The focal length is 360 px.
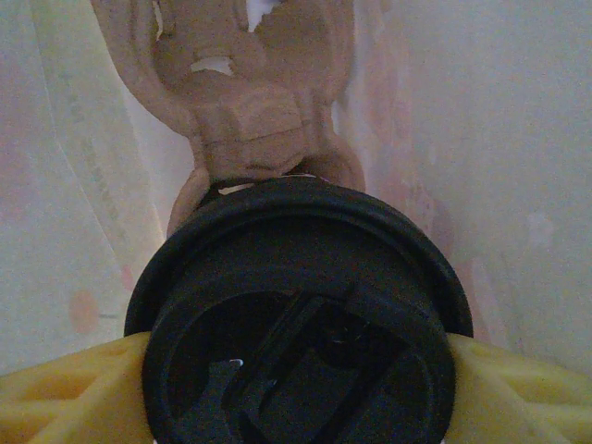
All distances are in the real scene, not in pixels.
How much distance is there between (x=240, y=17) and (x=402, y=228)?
110mm

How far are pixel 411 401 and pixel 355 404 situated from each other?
1.2cm

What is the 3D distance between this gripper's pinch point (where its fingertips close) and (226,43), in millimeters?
120

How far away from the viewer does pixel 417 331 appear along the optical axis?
6.8 cm

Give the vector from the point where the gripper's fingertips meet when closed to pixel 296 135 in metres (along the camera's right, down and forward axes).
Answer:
(0.000, -0.069, 0.053)

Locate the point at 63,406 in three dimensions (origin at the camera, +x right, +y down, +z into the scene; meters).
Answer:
(-0.039, 0.031, 0.060)

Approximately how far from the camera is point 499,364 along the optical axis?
74mm

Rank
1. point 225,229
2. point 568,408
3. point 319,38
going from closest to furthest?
1. point 568,408
2. point 225,229
3. point 319,38

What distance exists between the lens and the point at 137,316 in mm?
88

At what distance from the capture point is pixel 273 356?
7.4cm

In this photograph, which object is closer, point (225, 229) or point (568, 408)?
point (568, 408)

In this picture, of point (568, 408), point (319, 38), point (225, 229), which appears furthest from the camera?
point (319, 38)

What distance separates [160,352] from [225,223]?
2.9cm

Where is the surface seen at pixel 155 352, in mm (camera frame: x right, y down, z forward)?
(-28, 26, 73)

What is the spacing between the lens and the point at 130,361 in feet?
0.248

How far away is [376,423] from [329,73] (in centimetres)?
12.7

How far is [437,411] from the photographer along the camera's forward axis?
0.255 ft

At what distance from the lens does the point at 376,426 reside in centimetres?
7.9

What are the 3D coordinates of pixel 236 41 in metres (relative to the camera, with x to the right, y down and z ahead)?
(-0.023, -0.072, 0.144)

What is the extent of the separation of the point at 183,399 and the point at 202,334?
0.051 ft

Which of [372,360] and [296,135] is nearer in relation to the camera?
[372,360]

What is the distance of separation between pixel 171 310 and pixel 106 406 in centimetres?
2.0

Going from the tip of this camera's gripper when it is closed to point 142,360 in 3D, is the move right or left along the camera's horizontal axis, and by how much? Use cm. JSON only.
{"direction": "left", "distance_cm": 3.4}

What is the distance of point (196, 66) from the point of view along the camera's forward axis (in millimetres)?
146

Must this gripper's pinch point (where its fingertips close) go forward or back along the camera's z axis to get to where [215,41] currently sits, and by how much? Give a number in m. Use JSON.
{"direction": "forward", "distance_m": 0.050}

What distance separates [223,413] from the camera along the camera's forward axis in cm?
7.9

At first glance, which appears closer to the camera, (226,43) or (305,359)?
(305,359)
